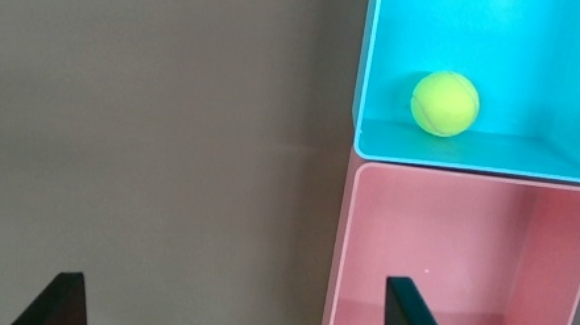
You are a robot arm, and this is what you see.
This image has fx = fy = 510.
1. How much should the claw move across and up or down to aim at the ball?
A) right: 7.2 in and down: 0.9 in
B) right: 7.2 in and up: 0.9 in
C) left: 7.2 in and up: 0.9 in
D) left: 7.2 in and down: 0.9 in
B
